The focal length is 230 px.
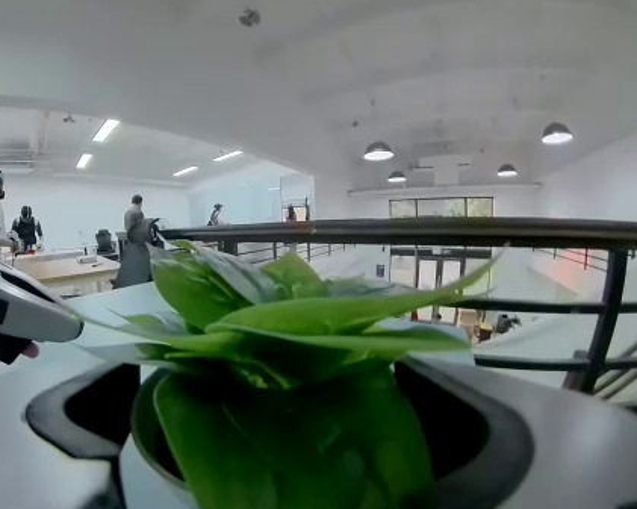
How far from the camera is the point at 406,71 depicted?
328.7 cm

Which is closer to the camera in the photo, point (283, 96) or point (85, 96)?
point (85, 96)

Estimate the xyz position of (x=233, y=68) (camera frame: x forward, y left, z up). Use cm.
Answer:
(255.8, 108.2, 268.5)

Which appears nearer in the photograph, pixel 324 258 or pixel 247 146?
pixel 247 146

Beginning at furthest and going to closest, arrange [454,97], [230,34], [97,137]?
[454,97] > [97,137] > [230,34]

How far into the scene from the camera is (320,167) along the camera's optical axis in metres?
5.32

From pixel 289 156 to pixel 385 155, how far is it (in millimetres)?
1729

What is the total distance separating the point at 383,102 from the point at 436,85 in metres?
1.09

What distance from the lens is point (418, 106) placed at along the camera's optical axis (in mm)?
4300

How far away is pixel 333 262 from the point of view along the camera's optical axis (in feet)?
20.79

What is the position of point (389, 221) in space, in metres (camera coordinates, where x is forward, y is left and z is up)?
(0.679, -0.211, 0.094)

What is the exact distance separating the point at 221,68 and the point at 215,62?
122 millimetres

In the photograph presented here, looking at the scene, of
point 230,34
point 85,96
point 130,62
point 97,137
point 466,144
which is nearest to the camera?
point 85,96

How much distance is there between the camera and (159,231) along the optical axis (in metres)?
1.11

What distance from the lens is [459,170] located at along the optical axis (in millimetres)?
5831

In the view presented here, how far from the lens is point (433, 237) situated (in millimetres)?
628

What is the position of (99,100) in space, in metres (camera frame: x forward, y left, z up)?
(1.177, 1.855, 1.395)

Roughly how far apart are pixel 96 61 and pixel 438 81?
4.98 meters

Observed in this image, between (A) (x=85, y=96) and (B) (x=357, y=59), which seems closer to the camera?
(A) (x=85, y=96)

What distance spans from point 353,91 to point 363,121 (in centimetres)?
114.5

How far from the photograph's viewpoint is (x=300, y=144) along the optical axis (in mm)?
4424

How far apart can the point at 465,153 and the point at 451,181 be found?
0.83 metres

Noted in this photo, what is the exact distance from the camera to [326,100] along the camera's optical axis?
4.15 metres
